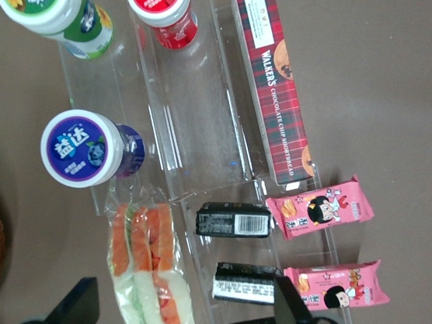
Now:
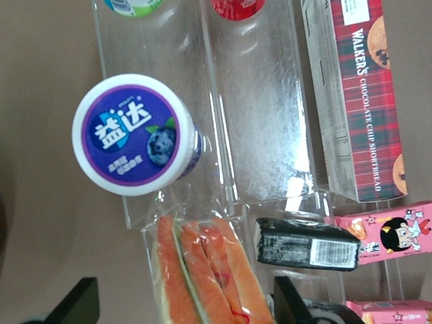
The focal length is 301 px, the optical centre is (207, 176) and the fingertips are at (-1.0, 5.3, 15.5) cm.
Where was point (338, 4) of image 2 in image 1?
[249, 32]
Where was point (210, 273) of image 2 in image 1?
[144, 237]
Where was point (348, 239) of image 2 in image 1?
[262, 213]
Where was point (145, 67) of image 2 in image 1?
[101, 94]
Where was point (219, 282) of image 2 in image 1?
[148, 241]
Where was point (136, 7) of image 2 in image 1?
[88, 52]
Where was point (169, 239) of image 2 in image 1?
[122, 218]
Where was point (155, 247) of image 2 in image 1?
[111, 225]
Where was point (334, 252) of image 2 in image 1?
[251, 223]
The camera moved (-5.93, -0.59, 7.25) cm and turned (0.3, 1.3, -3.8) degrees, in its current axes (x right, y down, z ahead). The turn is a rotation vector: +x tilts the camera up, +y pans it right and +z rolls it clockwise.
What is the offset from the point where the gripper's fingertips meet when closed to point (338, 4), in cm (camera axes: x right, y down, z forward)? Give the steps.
In image 1: (249, 32)
Lens distortion: small
Corrected for the turn = (249, 32) rotated by (-0.3, -1.3, 3.8) degrees = (251, 37)
Disparity in x = 251 - 338 = -87 px
Pixels from centre = 251 - 207 = 44 px
Depth = (focal length · move right - pixels from centre · move ahead) / disparity = (301 · (-5.93) - 44 · 7.25) / (-87) = (-1784.93 - 319) / (-87) = -2103.93 / (-87) = 24.2 cm
Right of the camera ≈ 10.6 cm
Down from the camera ≈ -14.1 cm
From the fingertips = (right, down, depth) - fingertips = (10.6, -14.1, 24.2) - (-1.0, 5.3, 15.5) = (11.6, -19.4, 8.7) cm
Between the fingers? no
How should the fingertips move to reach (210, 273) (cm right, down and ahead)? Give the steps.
In image 1: (144, 237)
Lens distortion: small
Corrected for the turn = (144, 237) rotated by (-0.3, -1.3, 3.8) degrees = (133, 234)
Disparity in x = 133 - 210 = -77 px
Pixels from centre = 133 - 207 = -74 px
Depth = (focal length · move right - pixels from centre · move ahead) / disparity = (301 · (-5.93) - (-74) · 7.25) / (-77) = (-1784.93 - (-536.5)) / (-77) = -1248.43 / (-77) = 16.2 cm
Right of the camera = (x - centre x) · depth / focal length = (210 - 207) · 16.2 / 301 = 0.2 cm
Down from the camera = (y - centre y) · depth / focal length = (273 - 176) · 16.2 / 301 = 5.2 cm
From the fingertips = (right, down, depth) - fingertips = (0.2, 5.2, 16.2) - (-1.0, 5.3, 15.5) = (1.2, -0.1, 0.7) cm
Between the fingers? maybe
